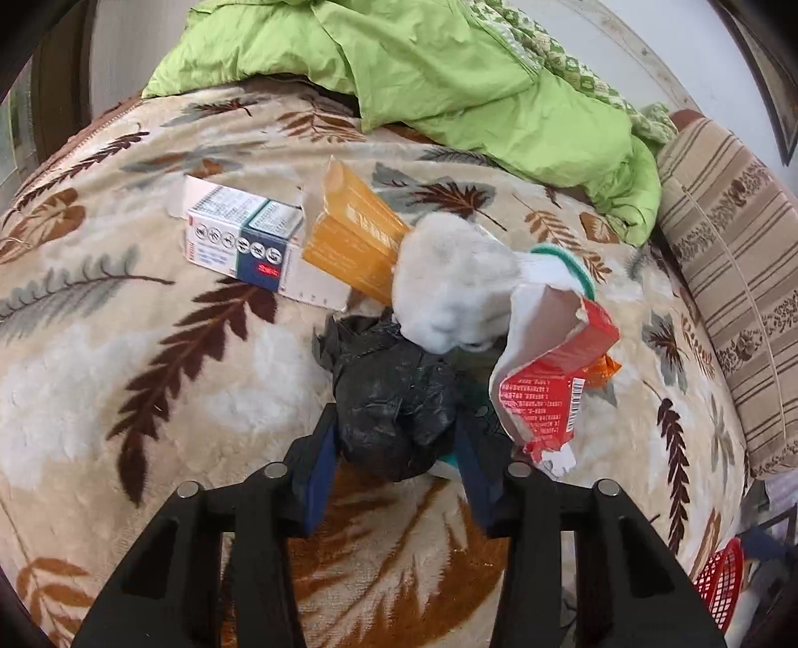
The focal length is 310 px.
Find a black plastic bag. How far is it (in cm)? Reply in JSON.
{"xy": [394, 392], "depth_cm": 10.3}
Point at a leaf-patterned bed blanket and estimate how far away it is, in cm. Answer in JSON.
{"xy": [148, 372], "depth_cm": 11.2}
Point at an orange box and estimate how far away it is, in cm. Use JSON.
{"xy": [355, 237], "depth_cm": 12.6}
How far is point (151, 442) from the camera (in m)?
0.095
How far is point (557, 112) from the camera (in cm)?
40.9
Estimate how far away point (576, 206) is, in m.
0.481
